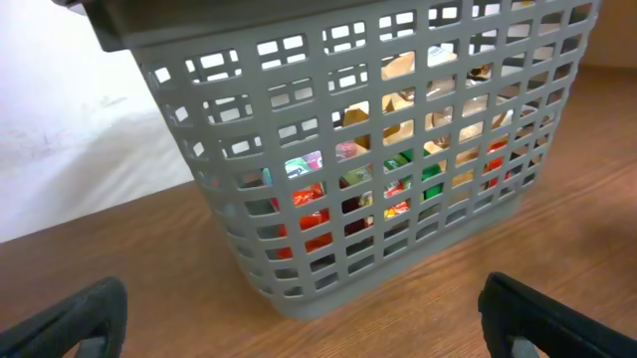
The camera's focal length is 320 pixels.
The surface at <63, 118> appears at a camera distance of 19.4 in.
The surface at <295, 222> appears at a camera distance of 9.0 in.
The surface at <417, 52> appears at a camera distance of 7.8 in.
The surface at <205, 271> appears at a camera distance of 15.1 in.
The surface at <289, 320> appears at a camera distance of 12.1 in.
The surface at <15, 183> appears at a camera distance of 19.7 in.
